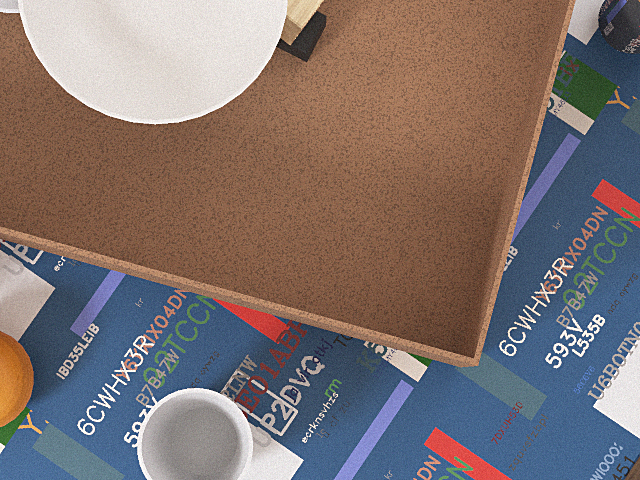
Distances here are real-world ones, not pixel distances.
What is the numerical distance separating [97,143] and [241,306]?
0.553ft

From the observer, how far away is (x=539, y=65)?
1114 millimetres

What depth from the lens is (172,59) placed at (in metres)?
1.071

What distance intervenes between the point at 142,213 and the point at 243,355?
0.134 m

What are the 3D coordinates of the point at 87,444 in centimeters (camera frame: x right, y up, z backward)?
(-17.7, -15.6, -111.2)

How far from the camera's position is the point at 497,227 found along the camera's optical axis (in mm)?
1090

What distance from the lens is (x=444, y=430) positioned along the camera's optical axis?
3.655ft

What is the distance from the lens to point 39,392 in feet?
3.661

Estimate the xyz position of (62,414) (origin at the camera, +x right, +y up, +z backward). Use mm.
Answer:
(-196, -133, -1114)

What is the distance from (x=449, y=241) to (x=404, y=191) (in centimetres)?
5.2

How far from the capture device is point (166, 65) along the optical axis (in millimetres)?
1070

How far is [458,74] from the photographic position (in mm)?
1137

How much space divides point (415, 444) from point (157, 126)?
315 mm

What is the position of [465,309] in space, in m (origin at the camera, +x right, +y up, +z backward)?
(0.111, -0.053, -1.120)

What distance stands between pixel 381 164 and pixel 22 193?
278 mm

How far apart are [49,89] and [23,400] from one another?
243 mm

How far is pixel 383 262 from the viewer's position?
1.123 meters

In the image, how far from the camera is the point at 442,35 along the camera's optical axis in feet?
3.741
